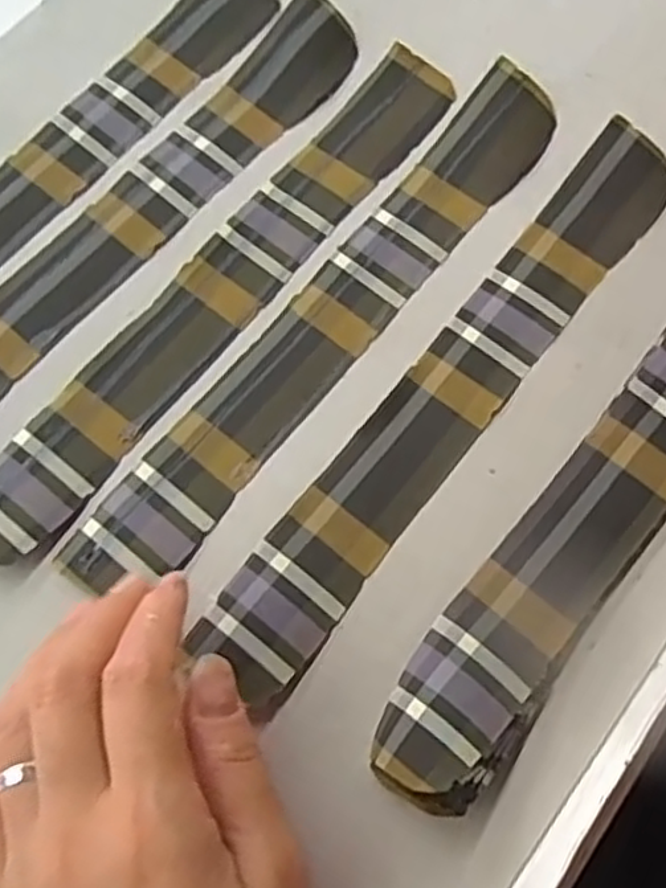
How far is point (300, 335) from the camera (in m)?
0.311
